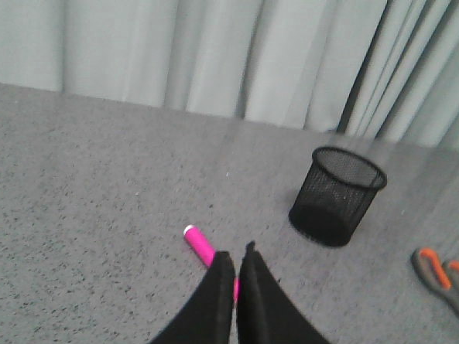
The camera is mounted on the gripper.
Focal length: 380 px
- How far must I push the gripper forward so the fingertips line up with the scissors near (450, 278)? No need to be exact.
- about 29 cm
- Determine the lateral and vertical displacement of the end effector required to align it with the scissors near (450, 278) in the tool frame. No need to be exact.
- right 26 cm, down 21 cm
